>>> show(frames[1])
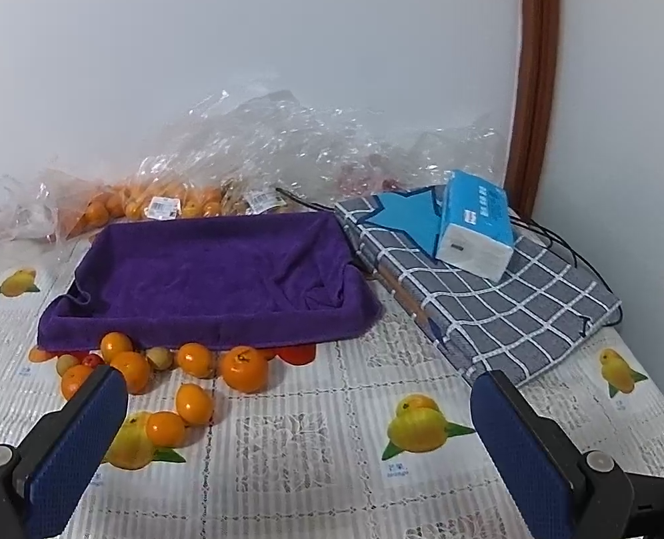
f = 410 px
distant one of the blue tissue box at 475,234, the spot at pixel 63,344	the blue tissue box at 475,234
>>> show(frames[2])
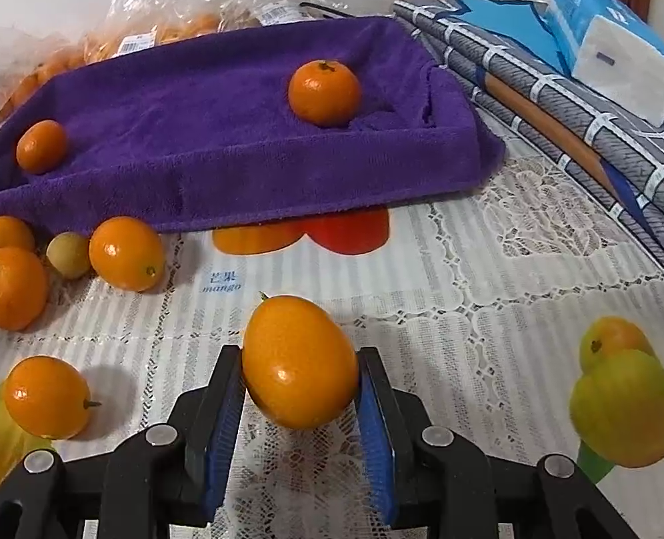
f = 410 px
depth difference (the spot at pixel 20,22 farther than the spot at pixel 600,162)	0.196 metres
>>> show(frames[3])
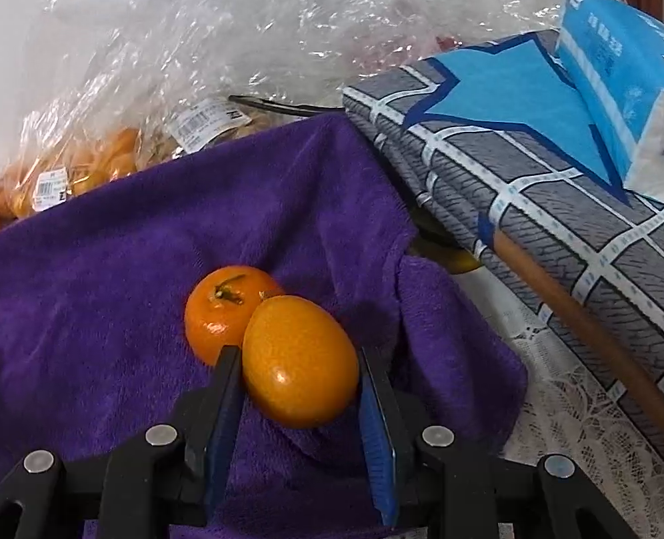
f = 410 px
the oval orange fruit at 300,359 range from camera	0.101 metres
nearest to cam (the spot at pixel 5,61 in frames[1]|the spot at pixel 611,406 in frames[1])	the spot at pixel 611,406 in frames[1]
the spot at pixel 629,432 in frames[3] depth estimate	0.109 metres
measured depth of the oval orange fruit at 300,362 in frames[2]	0.100 metres
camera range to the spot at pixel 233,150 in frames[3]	0.231 metres
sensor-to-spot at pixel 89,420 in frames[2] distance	0.126 metres
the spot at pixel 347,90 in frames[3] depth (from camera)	0.213 metres
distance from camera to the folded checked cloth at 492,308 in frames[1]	0.432 metres
